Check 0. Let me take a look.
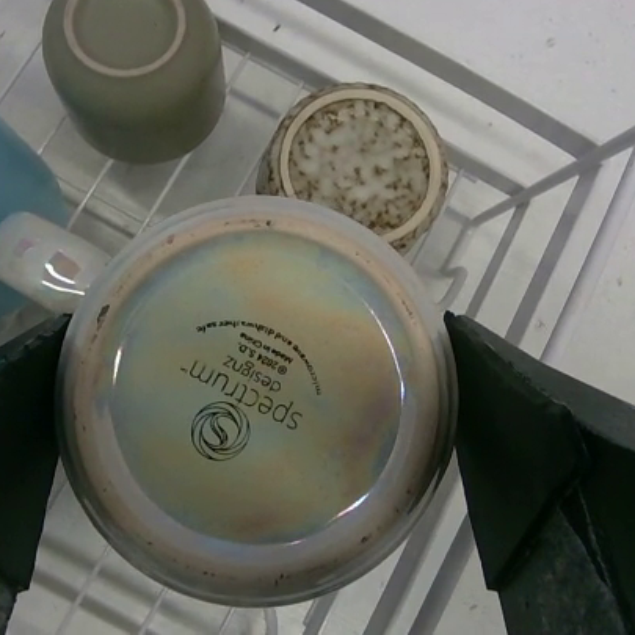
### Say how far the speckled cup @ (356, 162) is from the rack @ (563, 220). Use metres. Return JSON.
{"answer_m": 0.073}

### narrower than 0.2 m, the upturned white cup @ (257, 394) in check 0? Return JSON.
{"answer": true}

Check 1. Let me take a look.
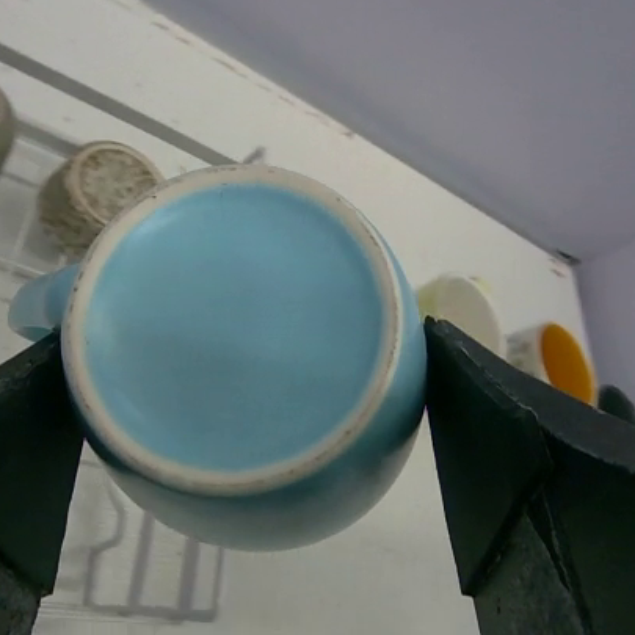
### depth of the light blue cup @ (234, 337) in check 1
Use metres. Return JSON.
{"answer_m": 0.099}

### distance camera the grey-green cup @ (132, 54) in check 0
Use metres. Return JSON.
{"answer_m": 0.200}

